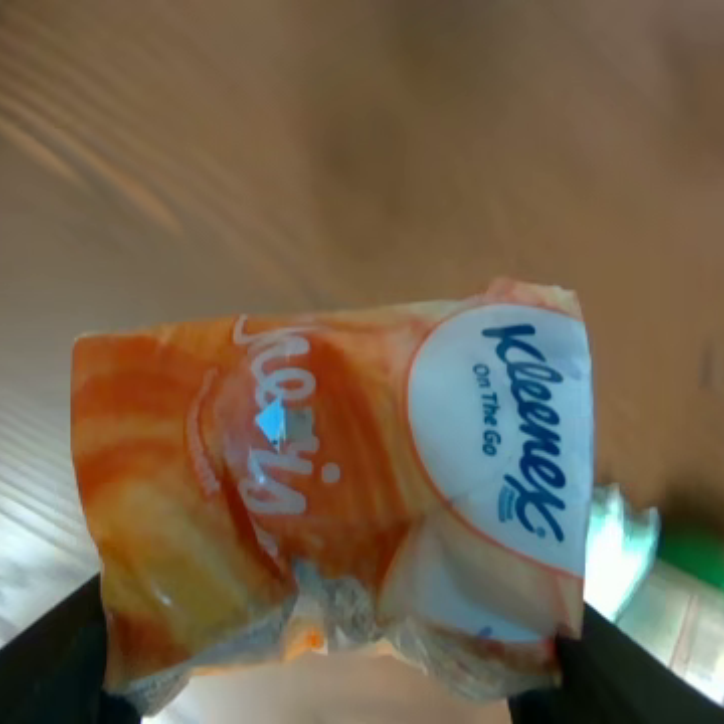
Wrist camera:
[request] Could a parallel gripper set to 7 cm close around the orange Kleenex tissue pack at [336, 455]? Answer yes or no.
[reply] Yes.
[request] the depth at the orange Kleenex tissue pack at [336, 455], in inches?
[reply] It's about 3.0 in away.
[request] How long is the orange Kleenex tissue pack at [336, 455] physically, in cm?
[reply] Looks like 5.9 cm.
